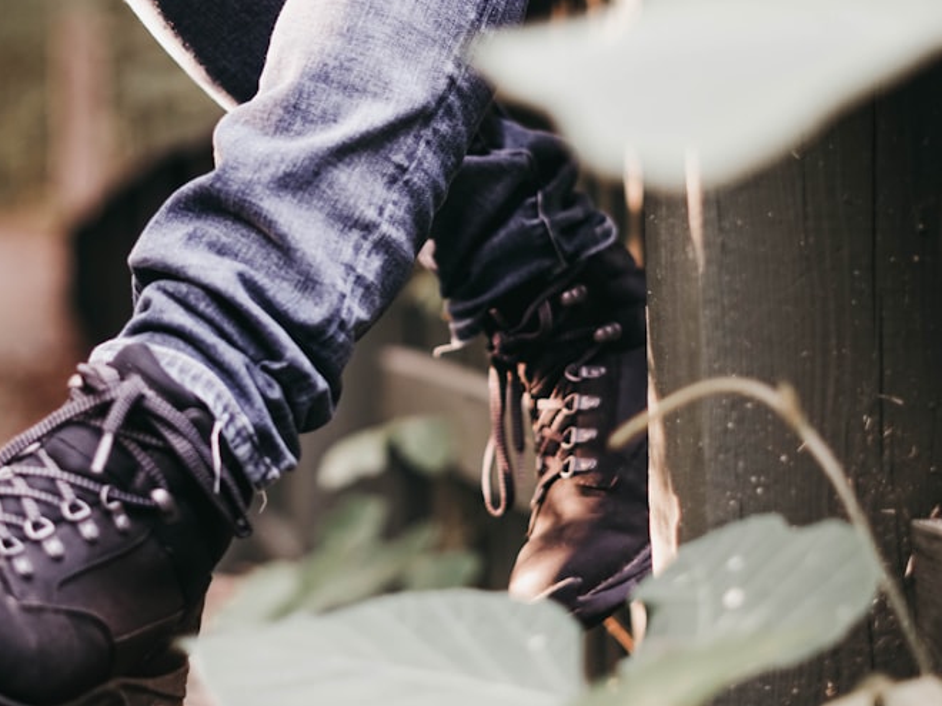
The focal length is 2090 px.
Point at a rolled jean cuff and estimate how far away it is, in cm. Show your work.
Position in the image: (213, 402)
Endpoints: (114, 338), (280, 474)
Size in pixels = √((280 - 114)² + (474 - 338)²) = 215 px
Physical size ≈ 12.3 cm
Depth = focal length × physical size / size in pixels = 2090 × 12.3 / 215 = 119.6 cm
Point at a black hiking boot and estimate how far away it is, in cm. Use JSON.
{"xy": [46, 576], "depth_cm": 121.6}
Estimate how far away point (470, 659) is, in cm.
89.2
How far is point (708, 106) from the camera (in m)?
0.714
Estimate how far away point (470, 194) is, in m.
1.526
